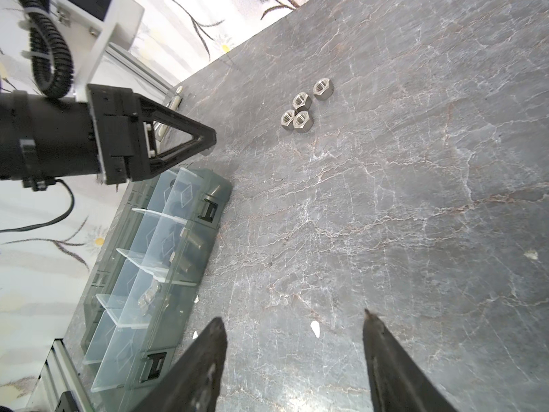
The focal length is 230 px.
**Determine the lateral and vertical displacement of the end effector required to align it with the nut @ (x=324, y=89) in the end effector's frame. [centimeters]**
4.4 cm to the right, 6.9 cm up.

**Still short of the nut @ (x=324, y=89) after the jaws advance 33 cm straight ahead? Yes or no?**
No.

